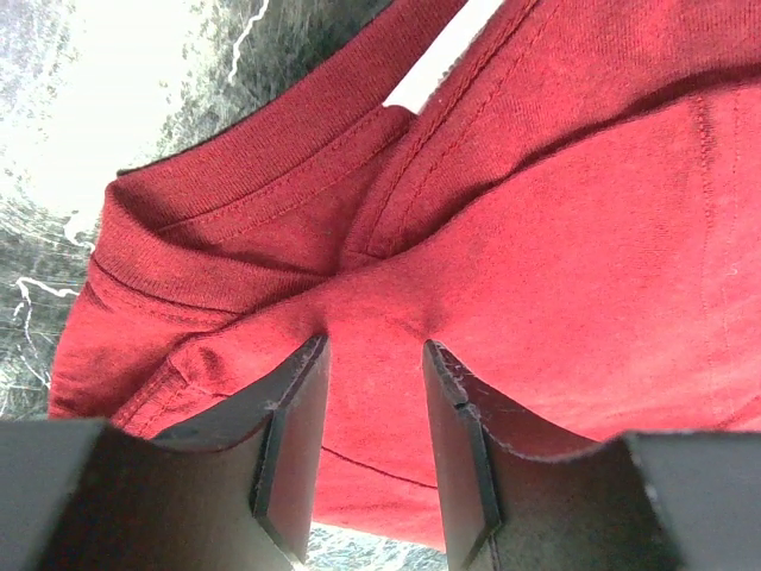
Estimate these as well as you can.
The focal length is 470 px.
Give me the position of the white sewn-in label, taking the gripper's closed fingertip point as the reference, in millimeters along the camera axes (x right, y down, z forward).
(17, -75, -43)

